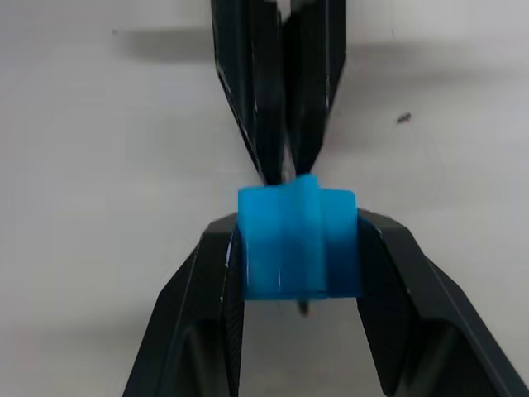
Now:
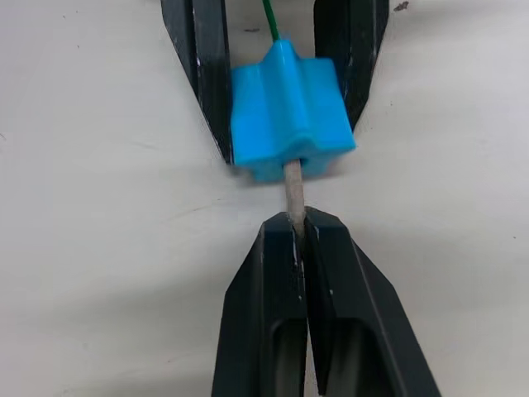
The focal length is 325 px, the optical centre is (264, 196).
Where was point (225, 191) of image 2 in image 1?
hidden
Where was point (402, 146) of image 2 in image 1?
hidden
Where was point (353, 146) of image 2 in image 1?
moved
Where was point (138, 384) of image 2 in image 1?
out of view
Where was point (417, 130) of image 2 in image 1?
hidden
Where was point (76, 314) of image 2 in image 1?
out of view
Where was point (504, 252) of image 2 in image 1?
out of view
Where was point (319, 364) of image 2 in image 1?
on the gripper
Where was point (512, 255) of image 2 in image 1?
out of view
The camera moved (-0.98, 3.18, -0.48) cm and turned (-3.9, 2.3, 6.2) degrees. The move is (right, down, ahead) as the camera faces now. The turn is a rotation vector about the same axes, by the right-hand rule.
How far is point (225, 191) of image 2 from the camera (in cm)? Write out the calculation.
Same point in image 1: hidden, so can't triangulate
Depth ≈ 10.2 cm
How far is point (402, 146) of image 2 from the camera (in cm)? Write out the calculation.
Same point in image 1: hidden, so can't triangulate
Depth ≈ 10.9 cm
